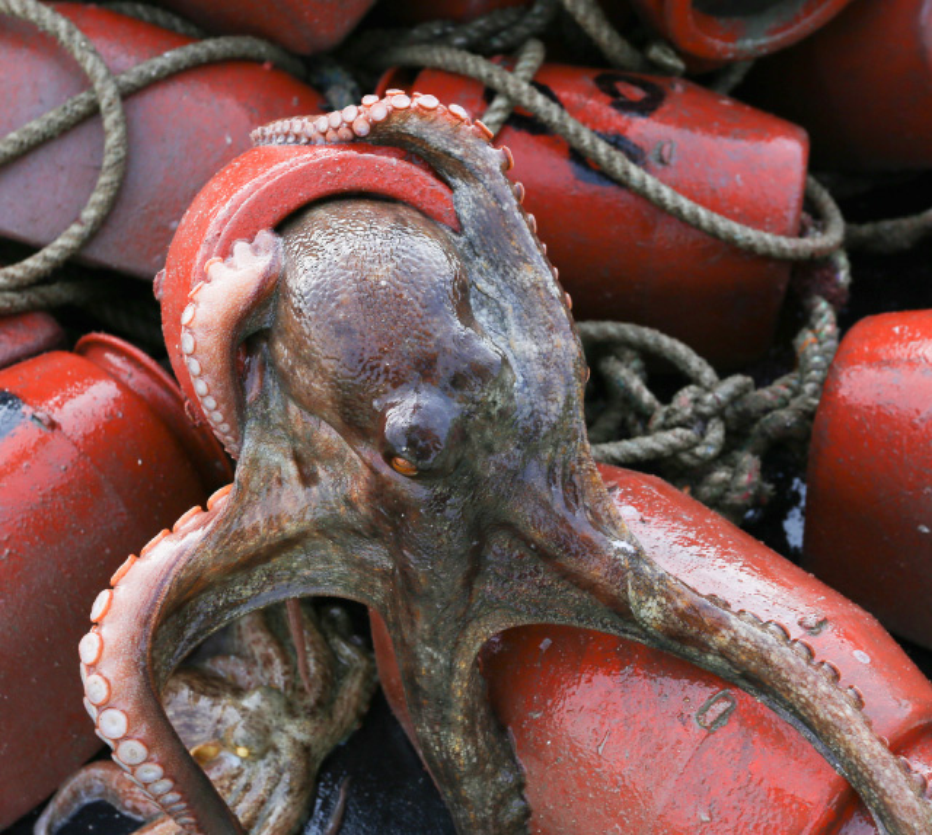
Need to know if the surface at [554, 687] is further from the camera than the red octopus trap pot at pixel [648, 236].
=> No
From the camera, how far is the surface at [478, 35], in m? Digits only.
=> 0.837
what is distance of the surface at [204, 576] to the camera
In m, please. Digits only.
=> 0.596
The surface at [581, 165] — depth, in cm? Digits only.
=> 79.3
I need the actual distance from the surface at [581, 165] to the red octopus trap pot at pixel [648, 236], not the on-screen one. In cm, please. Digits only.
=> 5.5
